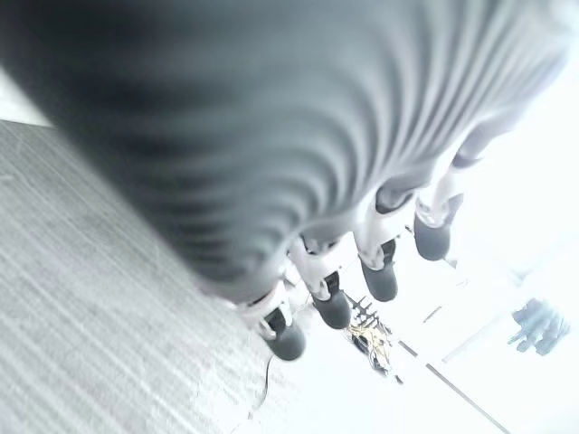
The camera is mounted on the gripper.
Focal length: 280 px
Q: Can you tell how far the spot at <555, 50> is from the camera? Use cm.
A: 4.4 cm.
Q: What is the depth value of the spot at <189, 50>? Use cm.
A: 3.1 cm.
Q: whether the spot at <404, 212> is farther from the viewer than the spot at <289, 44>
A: Yes.
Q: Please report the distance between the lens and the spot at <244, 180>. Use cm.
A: 4.2 cm.
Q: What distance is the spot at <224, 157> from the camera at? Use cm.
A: 3.9 cm.
